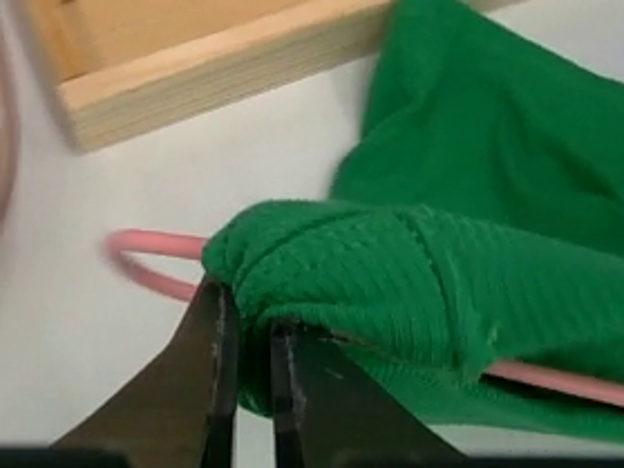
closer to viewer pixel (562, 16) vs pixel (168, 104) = pixel (168, 104)
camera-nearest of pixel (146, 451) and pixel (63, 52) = pixel (146, 451)
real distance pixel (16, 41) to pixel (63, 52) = 2.9 in
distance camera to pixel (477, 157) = 19.4 in
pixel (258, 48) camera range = 17.9 in
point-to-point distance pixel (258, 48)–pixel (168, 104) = 2.2 in
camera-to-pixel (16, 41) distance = 19.5 in
